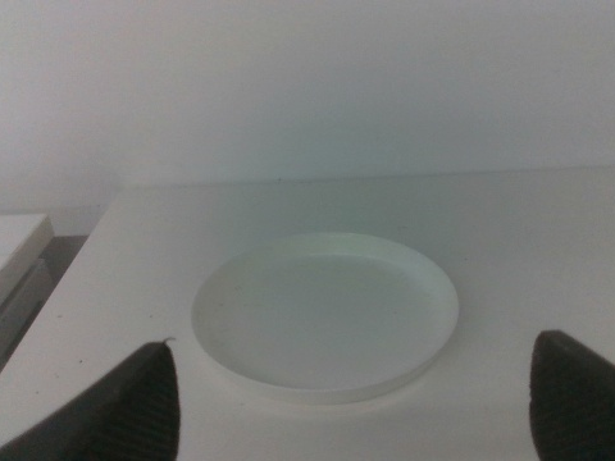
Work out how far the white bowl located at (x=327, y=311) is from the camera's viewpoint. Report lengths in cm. About 42.9 centimeters
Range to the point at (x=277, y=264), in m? About 0.487 meters
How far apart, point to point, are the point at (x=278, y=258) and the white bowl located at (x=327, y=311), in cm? About 8.1 centimeters
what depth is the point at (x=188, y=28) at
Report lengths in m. About 0.568 meters
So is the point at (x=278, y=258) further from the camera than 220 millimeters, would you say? Yes
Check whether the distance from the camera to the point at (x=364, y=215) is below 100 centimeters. Yes
